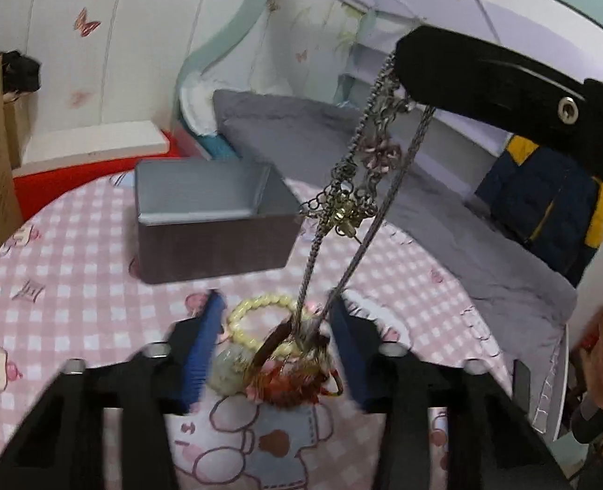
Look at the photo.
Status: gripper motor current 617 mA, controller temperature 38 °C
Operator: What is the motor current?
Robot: 617 mA
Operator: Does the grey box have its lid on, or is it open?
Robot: Open at the top
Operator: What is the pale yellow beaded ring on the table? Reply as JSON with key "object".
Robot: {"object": "beaded bracelet"}
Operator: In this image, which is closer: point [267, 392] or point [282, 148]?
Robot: Point [267, 392].
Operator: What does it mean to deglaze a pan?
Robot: Loosening browned bits with liquid
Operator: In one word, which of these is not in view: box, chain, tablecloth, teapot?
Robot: Teapot
